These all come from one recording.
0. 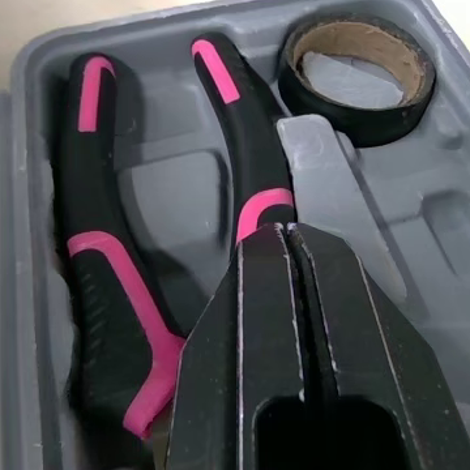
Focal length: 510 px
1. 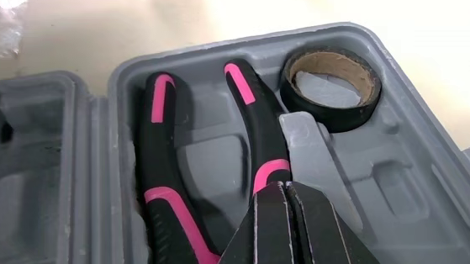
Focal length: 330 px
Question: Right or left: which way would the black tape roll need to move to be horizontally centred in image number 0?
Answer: left

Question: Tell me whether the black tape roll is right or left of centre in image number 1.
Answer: right

